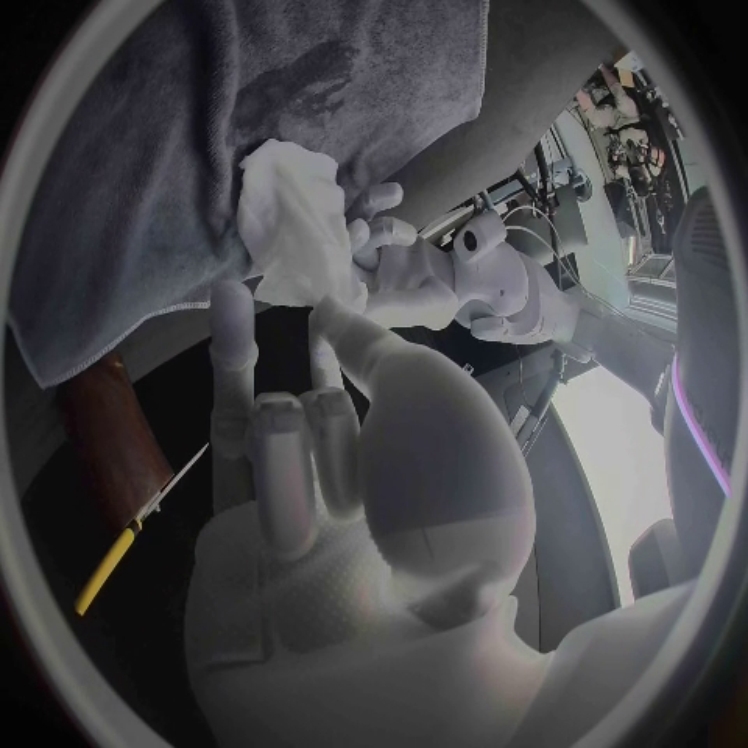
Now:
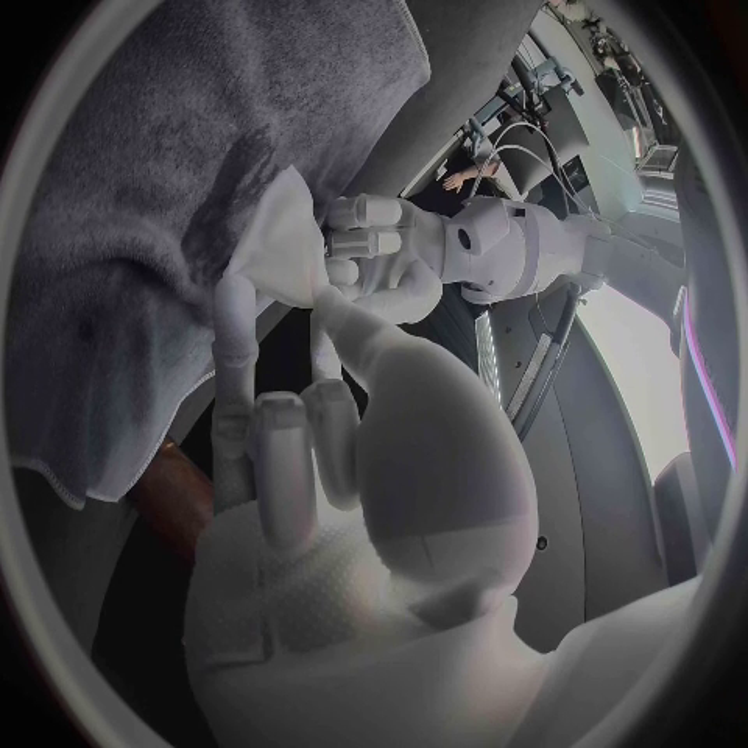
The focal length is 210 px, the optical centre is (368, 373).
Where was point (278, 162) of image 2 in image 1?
[345, 98]
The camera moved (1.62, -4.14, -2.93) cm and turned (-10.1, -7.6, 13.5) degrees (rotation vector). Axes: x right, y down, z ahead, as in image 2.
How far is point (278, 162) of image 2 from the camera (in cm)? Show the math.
Same point in image 1: (345, 98)
Lens distortion: too large to triangulate
Estimated depth ≈ 9.2 cm
